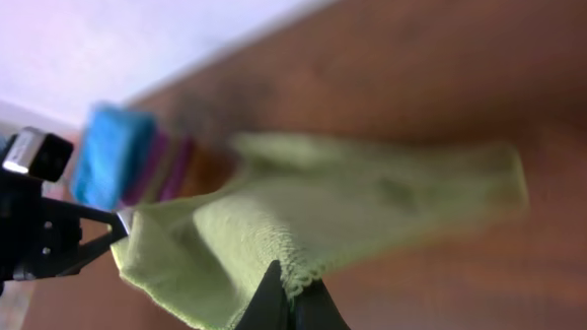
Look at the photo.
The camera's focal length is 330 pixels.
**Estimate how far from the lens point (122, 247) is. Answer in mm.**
272 mm.

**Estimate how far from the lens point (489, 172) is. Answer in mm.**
246 mm.

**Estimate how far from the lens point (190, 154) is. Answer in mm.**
515 mm.

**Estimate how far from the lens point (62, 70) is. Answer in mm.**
712 mm.

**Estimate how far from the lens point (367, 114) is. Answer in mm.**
328 mm.

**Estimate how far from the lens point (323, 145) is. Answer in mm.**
350 mm.

